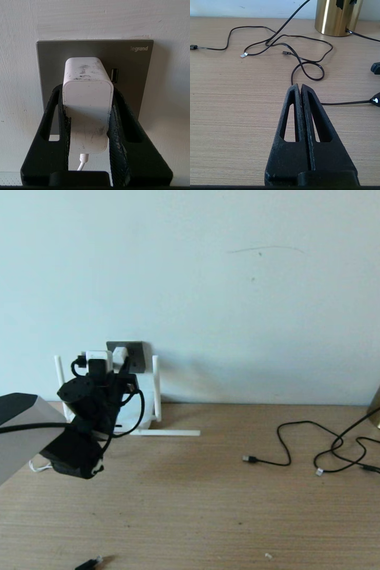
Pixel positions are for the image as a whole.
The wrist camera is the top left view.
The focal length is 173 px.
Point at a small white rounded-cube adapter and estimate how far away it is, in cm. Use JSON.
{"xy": [87, 103], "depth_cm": 10.6}
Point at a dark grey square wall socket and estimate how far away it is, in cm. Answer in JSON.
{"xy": [128, 66], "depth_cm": 13.7}
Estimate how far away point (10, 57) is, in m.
0.14
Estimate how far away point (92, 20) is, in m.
0.13
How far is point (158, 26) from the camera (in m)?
0.13
